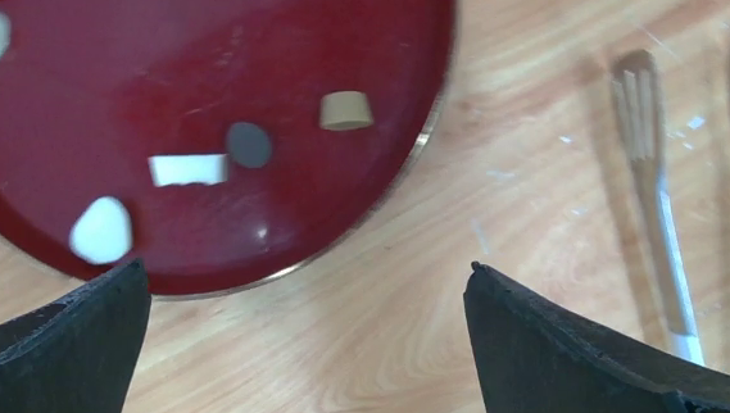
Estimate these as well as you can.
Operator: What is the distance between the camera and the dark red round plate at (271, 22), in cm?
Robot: 30.5 cm.
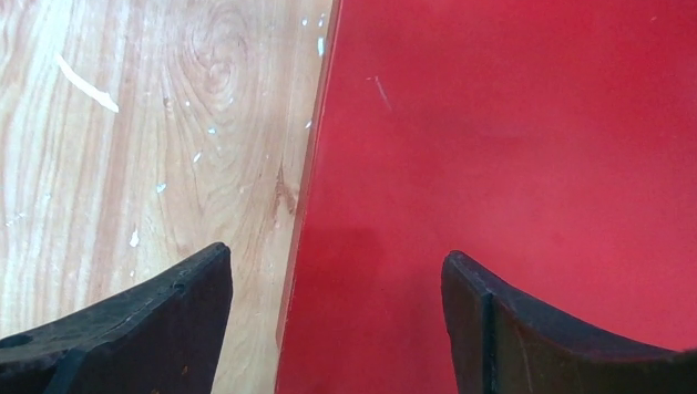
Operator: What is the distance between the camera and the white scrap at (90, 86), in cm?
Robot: 20.9 cm.
